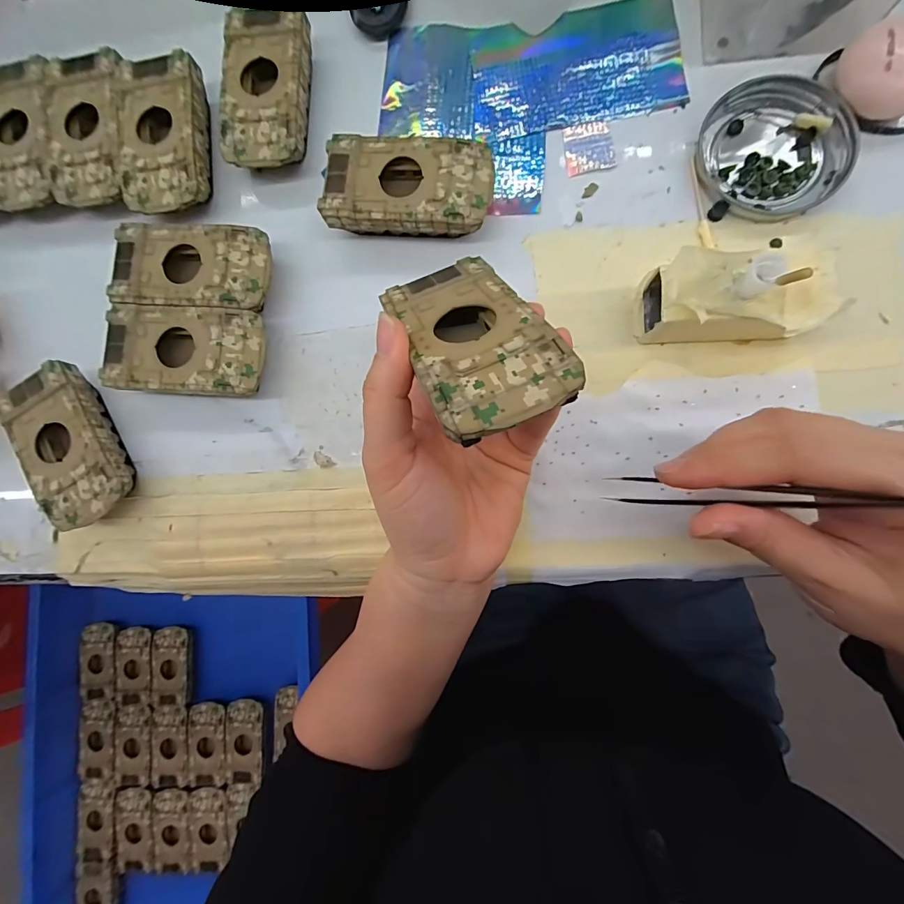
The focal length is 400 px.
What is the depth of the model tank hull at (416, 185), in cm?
23.7
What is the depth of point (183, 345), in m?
0.232
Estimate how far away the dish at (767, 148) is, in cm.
22.4
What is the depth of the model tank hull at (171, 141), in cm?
25.5
